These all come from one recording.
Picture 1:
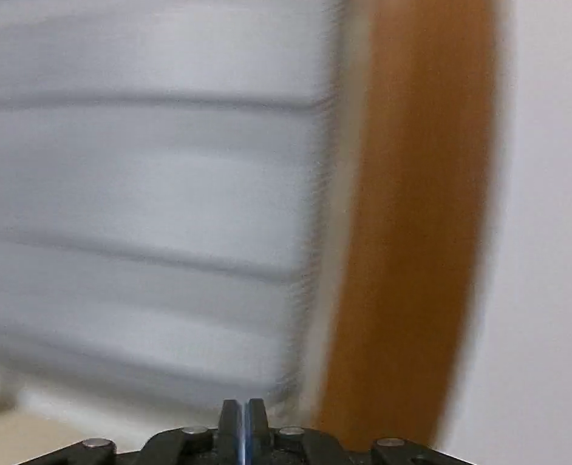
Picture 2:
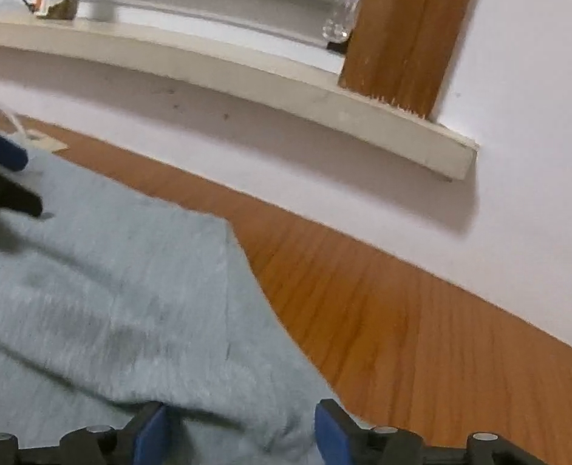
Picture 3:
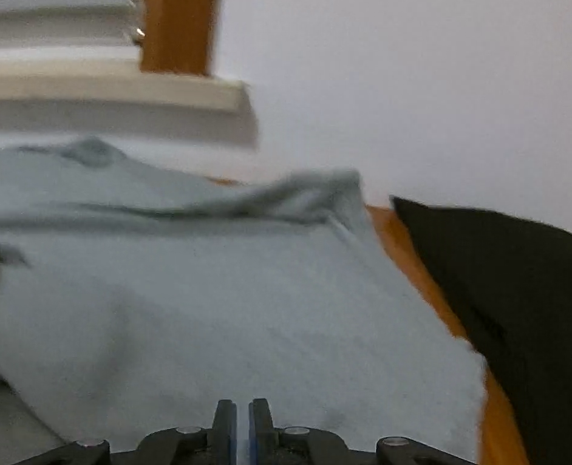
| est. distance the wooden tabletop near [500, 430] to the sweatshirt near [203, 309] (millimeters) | 185 |
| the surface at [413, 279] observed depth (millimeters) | 371 |
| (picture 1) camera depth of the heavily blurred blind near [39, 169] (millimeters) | 353 |
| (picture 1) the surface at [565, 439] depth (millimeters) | 240 |
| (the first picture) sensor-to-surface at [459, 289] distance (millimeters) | 236 |
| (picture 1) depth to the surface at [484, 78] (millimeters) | 231 |
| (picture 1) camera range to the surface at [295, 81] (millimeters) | 323 |
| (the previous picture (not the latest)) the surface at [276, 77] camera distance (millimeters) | 313 |
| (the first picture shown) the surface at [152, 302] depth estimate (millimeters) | 343 |
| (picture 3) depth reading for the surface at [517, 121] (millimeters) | 484 |
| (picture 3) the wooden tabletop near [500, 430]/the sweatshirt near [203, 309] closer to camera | wooden tabletop |
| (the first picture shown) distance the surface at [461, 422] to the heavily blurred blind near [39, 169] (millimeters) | 378 |
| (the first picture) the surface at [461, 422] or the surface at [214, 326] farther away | surface at [214, 326] |
